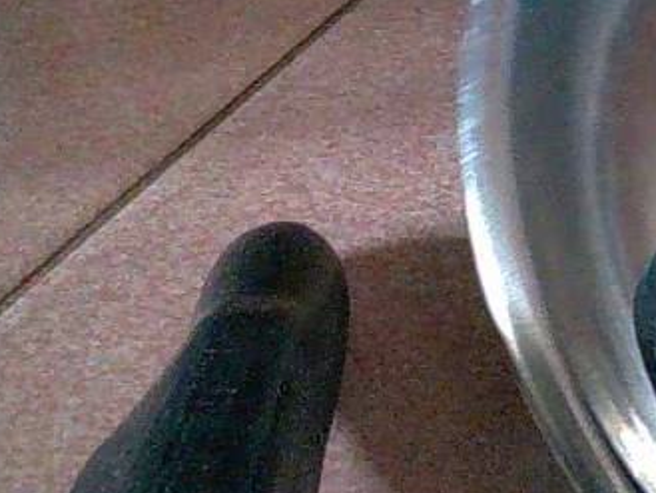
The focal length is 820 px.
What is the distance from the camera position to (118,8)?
0.146 metres

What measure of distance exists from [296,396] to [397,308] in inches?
1.76

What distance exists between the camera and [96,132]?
13.4 cm

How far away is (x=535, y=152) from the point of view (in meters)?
0.115

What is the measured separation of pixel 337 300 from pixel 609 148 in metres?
0.050

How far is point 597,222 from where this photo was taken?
0.115m

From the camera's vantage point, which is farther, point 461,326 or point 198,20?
point 198,20

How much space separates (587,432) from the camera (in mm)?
95

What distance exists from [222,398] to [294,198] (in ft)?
0.204

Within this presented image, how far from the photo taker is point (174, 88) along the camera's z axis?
0.454 feet

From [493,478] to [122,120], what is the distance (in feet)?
0.264

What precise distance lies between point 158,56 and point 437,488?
0.085 m

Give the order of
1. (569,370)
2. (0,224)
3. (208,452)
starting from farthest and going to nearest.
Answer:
(0,224) > (569,370) > (208,452)

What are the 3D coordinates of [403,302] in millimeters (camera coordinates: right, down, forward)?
(11, 8, 118)

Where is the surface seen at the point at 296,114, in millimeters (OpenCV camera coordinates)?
(-5, -22, 136)

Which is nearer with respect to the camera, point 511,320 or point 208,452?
point 208,452

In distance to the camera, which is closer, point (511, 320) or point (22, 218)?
point (511, 320)

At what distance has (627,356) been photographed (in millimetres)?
108

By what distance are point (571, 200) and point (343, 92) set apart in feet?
0.147

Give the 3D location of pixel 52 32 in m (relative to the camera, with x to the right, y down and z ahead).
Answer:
(-0.046, -0.036, 0.142)

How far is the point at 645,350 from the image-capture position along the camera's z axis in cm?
8.8

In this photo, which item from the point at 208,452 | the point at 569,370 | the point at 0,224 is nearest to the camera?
the point at 208,452

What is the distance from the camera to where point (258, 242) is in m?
0.099
